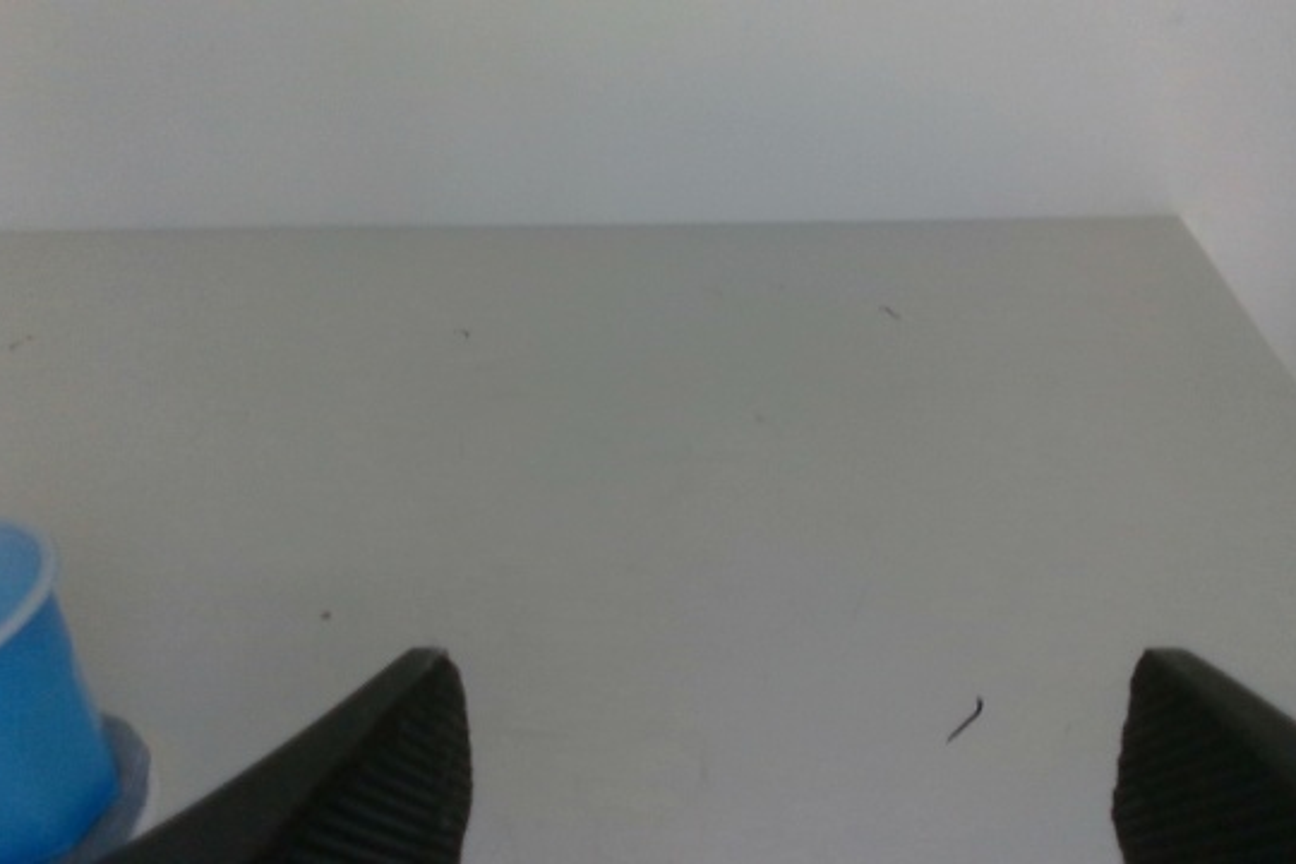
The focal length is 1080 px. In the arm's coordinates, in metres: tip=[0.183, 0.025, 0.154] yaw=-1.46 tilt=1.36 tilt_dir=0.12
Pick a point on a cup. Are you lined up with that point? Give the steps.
Cup: pixel (22, 697)
Spot straight below the gripper: below the picture
Error right in the picture ≈ -0.186 m
Error up in the picture ≈ 0.104 m
Picture right, in the arm's axes = (cos(yaw), sin(yaw)) = (cos(-1.46), sin(-1.46)) = (0.111, -0.994)
Picture up, in the arm's axes = (-sin(yaw), cos(yaw)) = (0.994, 0.111)
Move = error right × picture right + error up × picture up = -0.186 × (0.111, -0.994) + 0.104 × (0.994, 0.111) = (0.083, 0.196) m
Target = tip + move = (0.183, 0.025) + (0.083, 0.196) = (0.266, 0.221) m
Distance to move = √(0.083² + 0.196²) = 0.213 m
Lined up (within 0.02 m)? 0.213 ≥ 0.02, so no
